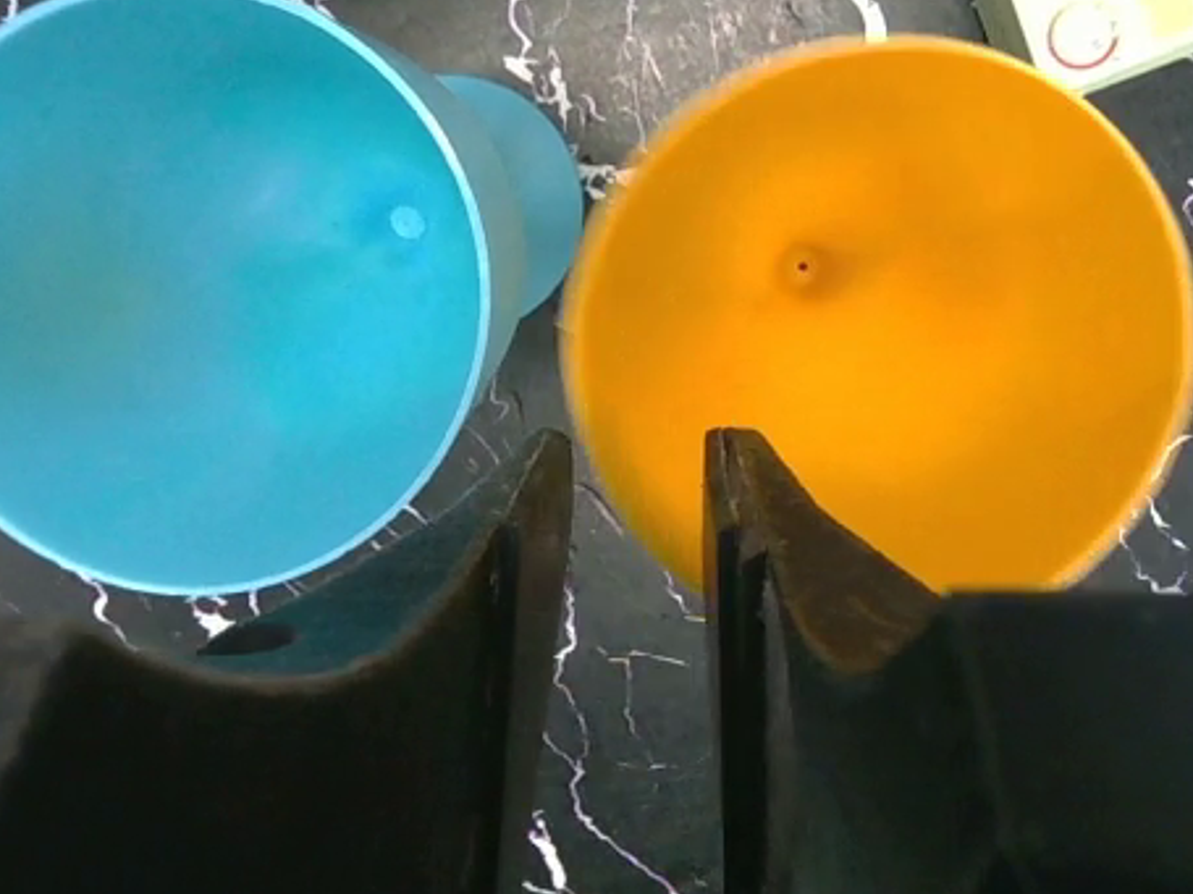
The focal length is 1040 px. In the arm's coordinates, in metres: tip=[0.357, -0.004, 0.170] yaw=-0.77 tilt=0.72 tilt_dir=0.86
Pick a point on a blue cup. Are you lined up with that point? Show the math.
Blue cup: pixel (213, 260)
Going straight down, the gripper lands at: (637, 438)
Gap right in the image ≈ -0.084 m
Gap up in the image ≈ 0.020 m
Image right, in the arm's axes = (cos(yaw), sin(yaw)) = (cos(-0.77), sin(-0.77)) = (0.718, -0.696)
Image up, in the arm's axes = (-sin(yaw), cos(yaw)) = (0.696, 0.718)
Move = gap right × image right + gap up × image up = -0.084 × (0.718, -0.696) + 0.020 × (0.696, 0.718) = (-0.046, 0.073) m
New position = tip + move = (0.357, -0.004) + (-0.046, 0.073) = (0.311, 0.069) m
Length of the move = √((-0.046)² + 0.073²) = 0.086 m
Lined up (within 0.02 m)? 0.086 ≥ 0.02, so no
